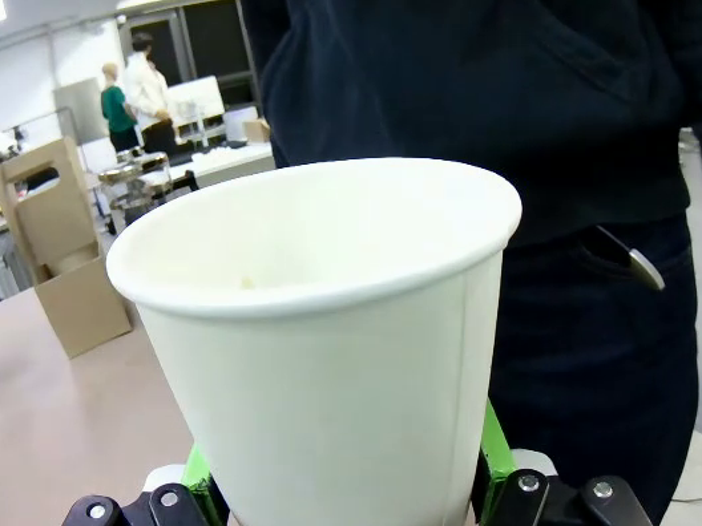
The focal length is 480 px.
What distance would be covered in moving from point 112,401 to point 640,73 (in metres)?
0.456

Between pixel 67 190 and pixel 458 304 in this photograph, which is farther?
pixel 67 190

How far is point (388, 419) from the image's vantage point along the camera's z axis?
2.95 inches

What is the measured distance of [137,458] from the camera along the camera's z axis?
304mm

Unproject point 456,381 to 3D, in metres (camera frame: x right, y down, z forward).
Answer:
(0.018, 0.020, 0.080)

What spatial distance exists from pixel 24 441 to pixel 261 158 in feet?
4.290

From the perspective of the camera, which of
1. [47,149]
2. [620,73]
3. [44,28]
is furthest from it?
[44,28]

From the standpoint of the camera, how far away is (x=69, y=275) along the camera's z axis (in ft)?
1.444

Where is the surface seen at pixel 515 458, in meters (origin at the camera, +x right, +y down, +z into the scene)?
(0.040, 0.046, 0.105)

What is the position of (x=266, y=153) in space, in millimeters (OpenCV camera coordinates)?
(-277, -365, 1563)

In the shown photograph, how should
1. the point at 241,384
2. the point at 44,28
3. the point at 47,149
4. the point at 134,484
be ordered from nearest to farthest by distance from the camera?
1. the point at 241,384
2. the point at 134,484
3. the point at 47,149
4. the point at 44,28

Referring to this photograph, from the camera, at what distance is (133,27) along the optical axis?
5.397 metres

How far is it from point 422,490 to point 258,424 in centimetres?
3.6

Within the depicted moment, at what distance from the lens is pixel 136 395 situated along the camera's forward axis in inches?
14.97

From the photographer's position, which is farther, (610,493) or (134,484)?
(134,484)

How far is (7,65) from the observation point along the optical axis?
4.533 metres

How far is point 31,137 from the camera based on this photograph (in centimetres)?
496.4

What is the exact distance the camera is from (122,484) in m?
0.281

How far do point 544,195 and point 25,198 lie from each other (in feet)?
1.741

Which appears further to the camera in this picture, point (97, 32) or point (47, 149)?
point (97, 32)

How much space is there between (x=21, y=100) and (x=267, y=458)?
6537mm

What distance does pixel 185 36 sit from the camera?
581.2 centimetres

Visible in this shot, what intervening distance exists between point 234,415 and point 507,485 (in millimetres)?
60
